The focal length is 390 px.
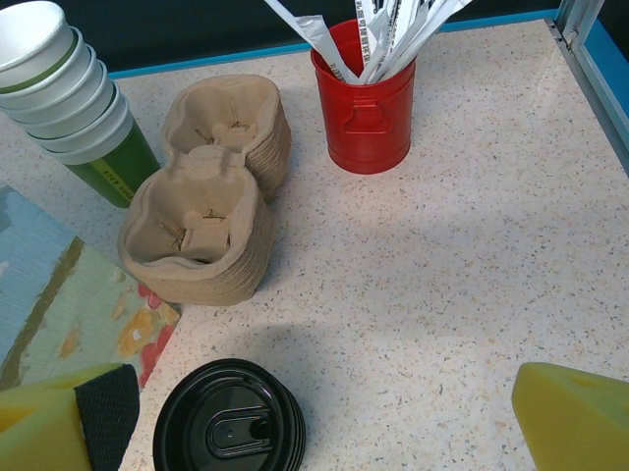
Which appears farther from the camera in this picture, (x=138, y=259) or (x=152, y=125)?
(x=152, y=125)

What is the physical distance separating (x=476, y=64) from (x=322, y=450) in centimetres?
46.2

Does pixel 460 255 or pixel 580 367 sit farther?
pixel 460 255

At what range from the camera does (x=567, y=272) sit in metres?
0.324

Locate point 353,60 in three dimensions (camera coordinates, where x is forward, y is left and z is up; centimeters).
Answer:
(38.2, -3.7, 17.9)

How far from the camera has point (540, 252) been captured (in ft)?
1.105

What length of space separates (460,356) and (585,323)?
10.2 centimetres

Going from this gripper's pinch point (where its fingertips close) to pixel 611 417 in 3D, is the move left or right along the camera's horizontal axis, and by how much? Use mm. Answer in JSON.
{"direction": "right", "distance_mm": 48}

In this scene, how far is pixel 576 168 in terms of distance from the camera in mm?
375

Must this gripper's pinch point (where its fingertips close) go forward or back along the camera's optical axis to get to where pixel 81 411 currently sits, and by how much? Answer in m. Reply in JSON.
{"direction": "back", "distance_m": 0.019}

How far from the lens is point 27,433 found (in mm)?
62

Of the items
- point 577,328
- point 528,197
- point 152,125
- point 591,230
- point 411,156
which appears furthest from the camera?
point 152,125

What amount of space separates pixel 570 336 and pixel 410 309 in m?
0.124

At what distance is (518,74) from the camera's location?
1.488 feet

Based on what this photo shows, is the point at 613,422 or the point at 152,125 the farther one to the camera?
the point at 152,125

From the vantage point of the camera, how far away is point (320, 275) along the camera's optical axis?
1.173 feet

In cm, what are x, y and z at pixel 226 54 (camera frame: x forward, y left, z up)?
(58.7, 13.7, 28.4)

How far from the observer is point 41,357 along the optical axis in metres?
0.232

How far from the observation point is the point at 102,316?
269 mm

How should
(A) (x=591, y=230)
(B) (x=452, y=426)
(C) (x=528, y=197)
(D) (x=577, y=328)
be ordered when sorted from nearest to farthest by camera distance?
(B) (x=452, y=426)
(D) (x=577, y=328)
(A) (x=591, y=230)
(C) (x=528, y=197)

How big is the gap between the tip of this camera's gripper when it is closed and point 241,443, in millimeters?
197

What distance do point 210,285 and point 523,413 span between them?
224mm

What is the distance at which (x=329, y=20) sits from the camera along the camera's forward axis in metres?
0.542

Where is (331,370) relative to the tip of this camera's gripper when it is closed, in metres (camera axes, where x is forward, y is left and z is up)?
(0.219, -0.011, -0.072)

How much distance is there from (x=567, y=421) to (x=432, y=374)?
0.788 feet

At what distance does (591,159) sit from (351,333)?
0.969 feet

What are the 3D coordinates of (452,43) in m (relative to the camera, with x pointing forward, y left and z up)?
(0.500, -0.179, 0.257)
